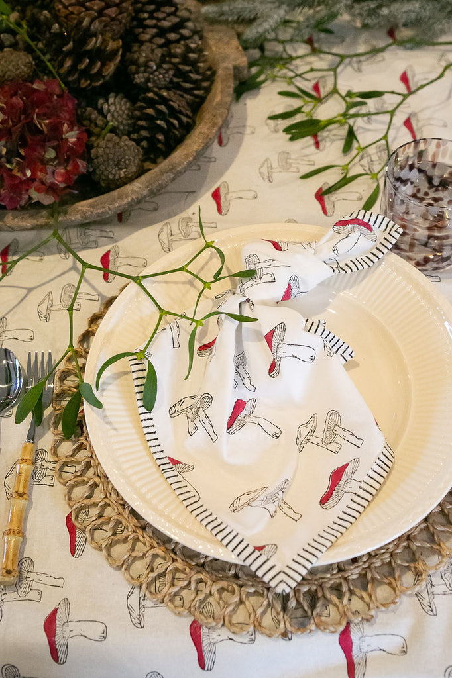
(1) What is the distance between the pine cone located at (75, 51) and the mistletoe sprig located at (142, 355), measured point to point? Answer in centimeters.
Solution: Straight line: 30.3 cm.
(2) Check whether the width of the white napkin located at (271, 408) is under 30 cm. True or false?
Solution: true
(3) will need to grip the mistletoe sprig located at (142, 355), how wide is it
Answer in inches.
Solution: It measures about 5.4 in.
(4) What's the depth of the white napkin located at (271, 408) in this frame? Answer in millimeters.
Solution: The depth is 533 mm.
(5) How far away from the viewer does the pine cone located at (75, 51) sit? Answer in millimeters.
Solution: 662 mm from the camera.
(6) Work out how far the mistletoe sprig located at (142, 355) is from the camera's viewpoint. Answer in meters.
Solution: It's roughly 0.536 m from the lens.
